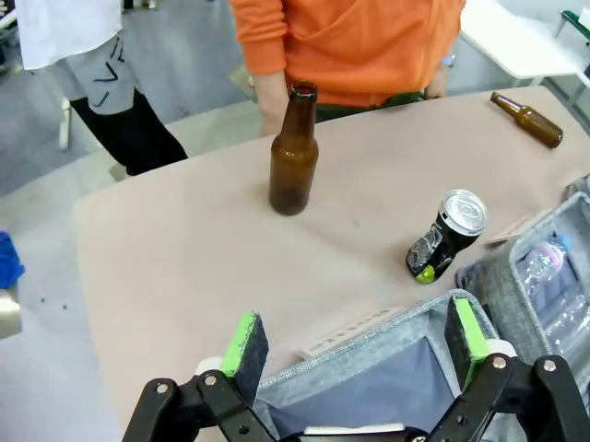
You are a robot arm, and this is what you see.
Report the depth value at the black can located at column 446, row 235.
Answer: 32.7cm
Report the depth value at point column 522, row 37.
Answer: 92.5cm
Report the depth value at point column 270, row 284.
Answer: 39.8cm
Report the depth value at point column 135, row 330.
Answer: 35.4cm
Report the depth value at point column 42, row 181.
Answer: 140.8cm
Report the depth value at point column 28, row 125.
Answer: 132.9cm
